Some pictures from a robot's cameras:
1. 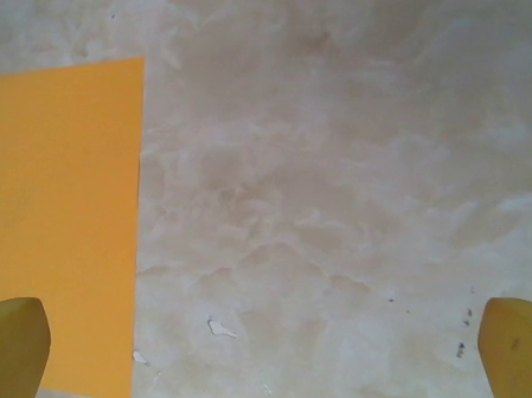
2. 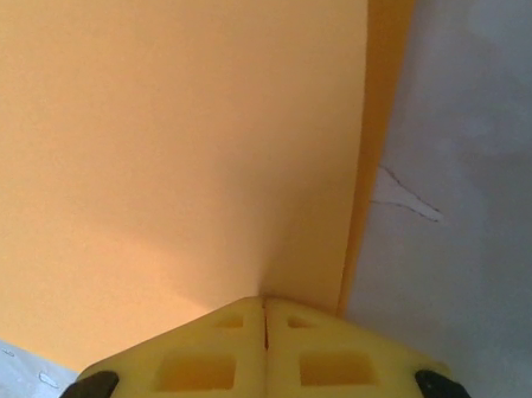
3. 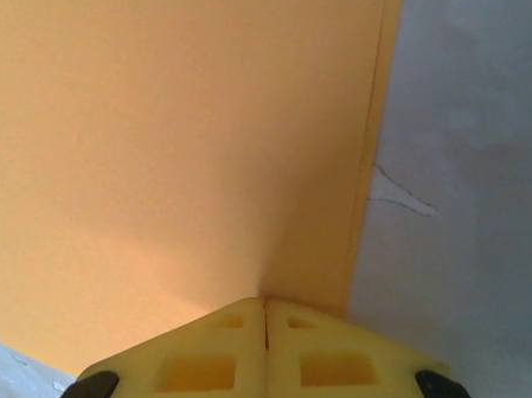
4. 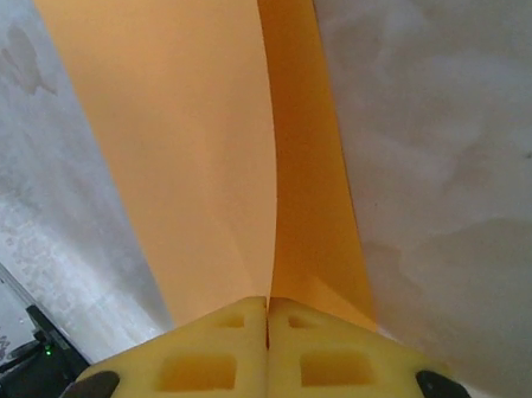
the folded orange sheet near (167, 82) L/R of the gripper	left
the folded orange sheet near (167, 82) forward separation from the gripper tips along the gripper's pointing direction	36 millimetres
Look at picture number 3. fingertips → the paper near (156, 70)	54 millimetres
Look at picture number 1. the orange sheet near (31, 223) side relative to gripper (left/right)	left
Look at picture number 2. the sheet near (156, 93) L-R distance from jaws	left by 19 millimetres
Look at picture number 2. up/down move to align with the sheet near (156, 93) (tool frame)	up by 46 millimetres
